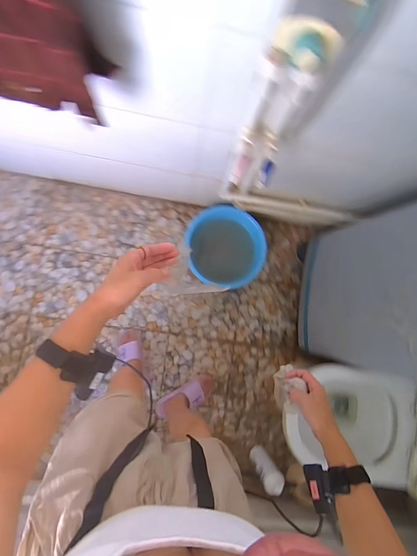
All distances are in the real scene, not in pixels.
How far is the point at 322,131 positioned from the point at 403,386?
1.02 metres

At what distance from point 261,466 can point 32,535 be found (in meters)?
1.01

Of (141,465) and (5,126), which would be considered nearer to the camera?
(141,465)

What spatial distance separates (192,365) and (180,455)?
0.81m

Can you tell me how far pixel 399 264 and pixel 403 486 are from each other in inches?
31.70

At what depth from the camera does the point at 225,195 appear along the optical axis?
1.22 m

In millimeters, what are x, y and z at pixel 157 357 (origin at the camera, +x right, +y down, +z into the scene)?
(-236, 370, 1396)

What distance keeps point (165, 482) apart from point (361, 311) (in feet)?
2.88

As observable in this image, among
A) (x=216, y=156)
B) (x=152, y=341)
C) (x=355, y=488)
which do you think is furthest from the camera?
(x=152, y=341)

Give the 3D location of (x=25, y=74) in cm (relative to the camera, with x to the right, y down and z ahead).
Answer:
(-34.5, -38.6, 56.6)

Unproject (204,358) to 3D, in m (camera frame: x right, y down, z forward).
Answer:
(-0.019, 0.383, 1.417)

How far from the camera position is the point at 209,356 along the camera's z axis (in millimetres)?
1424

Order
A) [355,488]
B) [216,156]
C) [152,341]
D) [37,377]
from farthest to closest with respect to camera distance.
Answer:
[152,341]
[216,156]
[355,488]
[37,377]

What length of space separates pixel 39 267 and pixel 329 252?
50.31 inches

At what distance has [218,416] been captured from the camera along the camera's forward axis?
140.8cm

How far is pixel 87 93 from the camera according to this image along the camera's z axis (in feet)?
1.89

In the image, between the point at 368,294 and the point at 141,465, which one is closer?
the point at 141,465

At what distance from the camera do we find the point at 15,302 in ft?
4.40

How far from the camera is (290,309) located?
5.013ft

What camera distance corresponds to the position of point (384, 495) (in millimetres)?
1473

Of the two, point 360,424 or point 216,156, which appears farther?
point 360,424

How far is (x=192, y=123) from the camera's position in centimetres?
84.5

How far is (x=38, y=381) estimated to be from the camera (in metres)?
0.35
